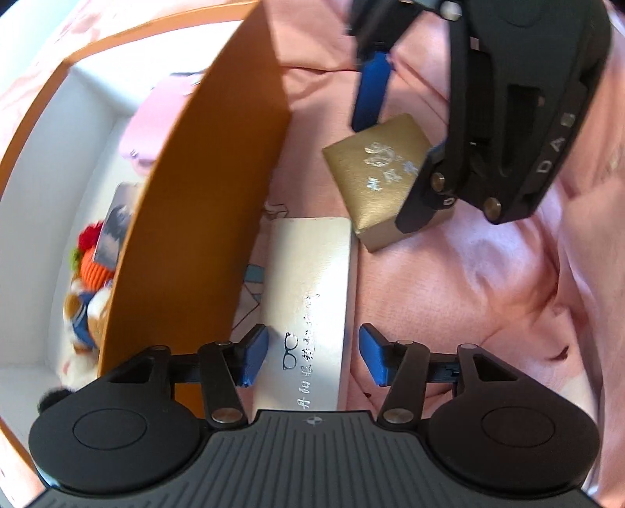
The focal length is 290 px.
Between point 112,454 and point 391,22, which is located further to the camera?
point 391,22

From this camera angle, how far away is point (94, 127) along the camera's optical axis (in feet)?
0.74

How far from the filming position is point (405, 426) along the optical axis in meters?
0.06

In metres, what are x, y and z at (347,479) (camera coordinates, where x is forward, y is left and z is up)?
(0.041, -0.006, -0.039)

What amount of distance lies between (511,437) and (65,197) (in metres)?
0.35

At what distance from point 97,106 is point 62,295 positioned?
20.3 cm

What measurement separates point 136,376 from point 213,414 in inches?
1.39

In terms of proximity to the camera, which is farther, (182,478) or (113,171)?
(113,171)

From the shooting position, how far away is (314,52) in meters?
0.19

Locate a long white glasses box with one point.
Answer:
[308, 296]

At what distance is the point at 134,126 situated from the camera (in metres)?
0.19

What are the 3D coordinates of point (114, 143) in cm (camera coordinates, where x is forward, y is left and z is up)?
(24.6, 21.6, 12.8)

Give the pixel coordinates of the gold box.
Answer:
(374, 176)

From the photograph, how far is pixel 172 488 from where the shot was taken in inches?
1.39

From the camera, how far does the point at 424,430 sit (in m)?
0.05

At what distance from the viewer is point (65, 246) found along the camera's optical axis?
0.722ft

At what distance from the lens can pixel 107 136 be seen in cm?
24.7

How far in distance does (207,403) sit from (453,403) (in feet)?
0.20

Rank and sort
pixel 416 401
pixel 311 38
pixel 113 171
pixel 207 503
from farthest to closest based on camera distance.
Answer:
1. pixel 113 171
2. pixel 311 38
3. pixel 416 401
4. pixel 207 503
